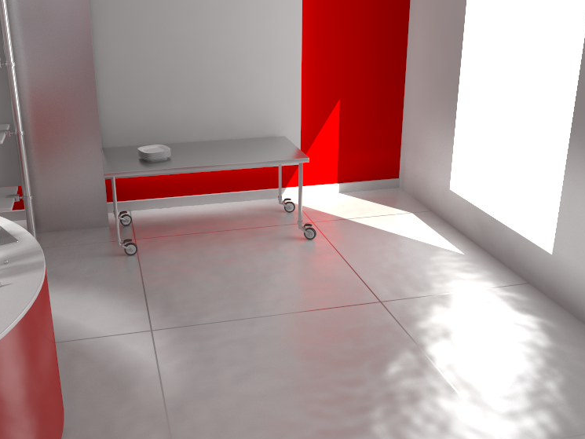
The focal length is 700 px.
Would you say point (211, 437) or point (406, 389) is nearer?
point (211, 437)

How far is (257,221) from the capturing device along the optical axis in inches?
236

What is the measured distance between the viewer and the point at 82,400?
11.7ft

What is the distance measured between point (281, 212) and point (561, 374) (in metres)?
2.96

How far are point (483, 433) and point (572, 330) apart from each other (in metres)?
1.27

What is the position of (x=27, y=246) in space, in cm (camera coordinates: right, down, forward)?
(-124, 13, 322)

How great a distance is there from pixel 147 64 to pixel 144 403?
2.97m

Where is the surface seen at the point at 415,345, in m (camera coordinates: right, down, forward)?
(0.72, 0.74, 4.13)

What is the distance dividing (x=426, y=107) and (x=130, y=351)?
11.4ft

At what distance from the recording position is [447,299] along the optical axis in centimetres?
467

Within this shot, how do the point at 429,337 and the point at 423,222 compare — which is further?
the point at 423,222

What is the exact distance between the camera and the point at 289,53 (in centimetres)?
582

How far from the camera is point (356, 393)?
3.67 metres

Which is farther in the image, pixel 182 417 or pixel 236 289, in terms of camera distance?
pixel 236 289

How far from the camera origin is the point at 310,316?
14.5ft

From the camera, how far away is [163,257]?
527cm

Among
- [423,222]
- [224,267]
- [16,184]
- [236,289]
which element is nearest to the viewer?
[236,289]

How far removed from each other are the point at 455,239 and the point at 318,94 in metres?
1.82

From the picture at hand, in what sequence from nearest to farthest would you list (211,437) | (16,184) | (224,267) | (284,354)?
1. (211,437)
2. (284,354)
3. (224,267)
4. (16,184)

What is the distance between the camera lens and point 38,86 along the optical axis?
5.30 meters

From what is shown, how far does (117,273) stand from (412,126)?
306 cm

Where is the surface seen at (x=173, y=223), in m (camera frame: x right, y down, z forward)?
(-1.02, 0.03, 5.92)

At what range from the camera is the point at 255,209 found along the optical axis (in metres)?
6.27
